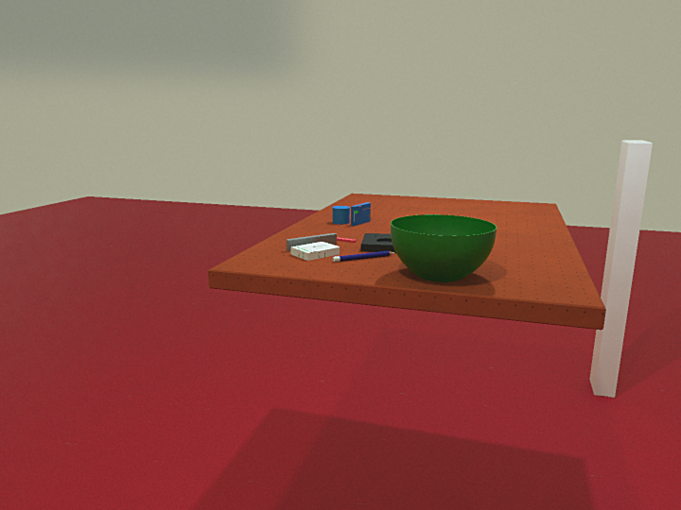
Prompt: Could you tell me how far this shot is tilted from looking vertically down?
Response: ~75 deg

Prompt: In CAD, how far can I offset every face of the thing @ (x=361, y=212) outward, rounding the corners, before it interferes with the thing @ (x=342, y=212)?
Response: ~0.6 inches

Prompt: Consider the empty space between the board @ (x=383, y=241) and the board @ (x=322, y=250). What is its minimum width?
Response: ~1.6 inches

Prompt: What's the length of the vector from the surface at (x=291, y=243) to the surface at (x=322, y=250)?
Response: ~2.6 inches

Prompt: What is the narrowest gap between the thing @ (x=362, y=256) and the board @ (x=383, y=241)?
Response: ~0.7 inches

